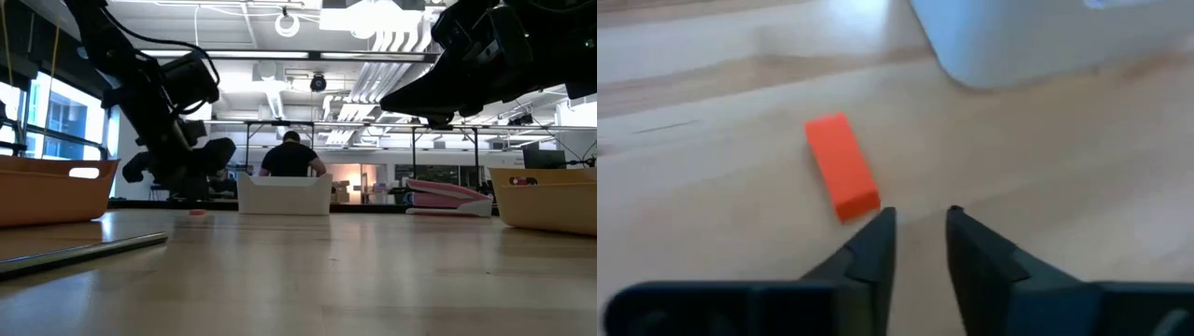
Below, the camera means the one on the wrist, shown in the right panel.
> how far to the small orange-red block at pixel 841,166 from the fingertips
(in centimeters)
About 4.8 cm
